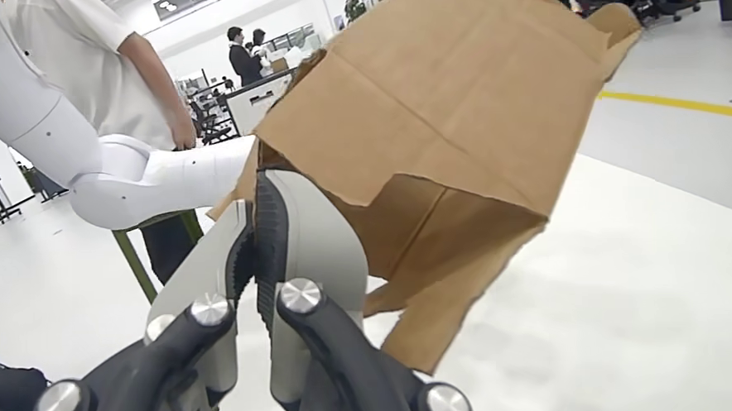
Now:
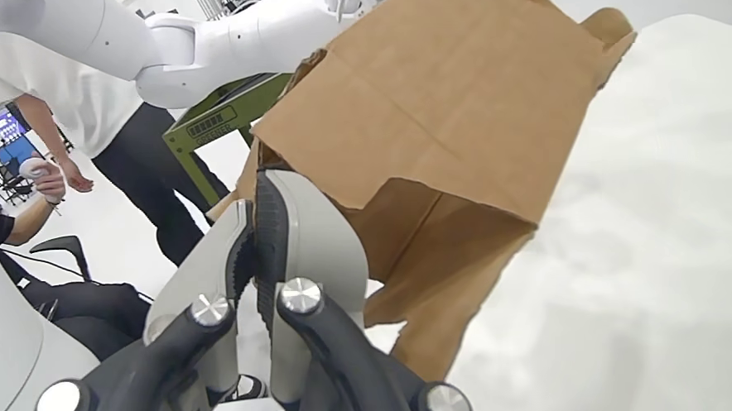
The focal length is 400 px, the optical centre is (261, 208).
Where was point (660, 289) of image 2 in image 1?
[555, 386]
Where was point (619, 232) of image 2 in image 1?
[519, 332]
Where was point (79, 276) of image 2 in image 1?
out of view
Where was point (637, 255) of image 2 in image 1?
[534, 353]
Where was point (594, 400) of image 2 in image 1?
out of view
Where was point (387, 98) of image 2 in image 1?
moved
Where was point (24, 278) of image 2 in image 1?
out of view
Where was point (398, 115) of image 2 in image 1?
moved
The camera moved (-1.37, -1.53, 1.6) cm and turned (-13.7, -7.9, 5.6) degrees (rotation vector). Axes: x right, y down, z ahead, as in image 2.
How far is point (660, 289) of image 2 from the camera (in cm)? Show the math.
In image 1: (555, 386)
Lens distortion: too large to triangulate
Estimated depth ~ 27.8 cm
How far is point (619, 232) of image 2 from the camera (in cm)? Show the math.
In image 1: (519, 332)
Lens distortion: too large to triangulate
Estimated depth ~ 32.7 cm
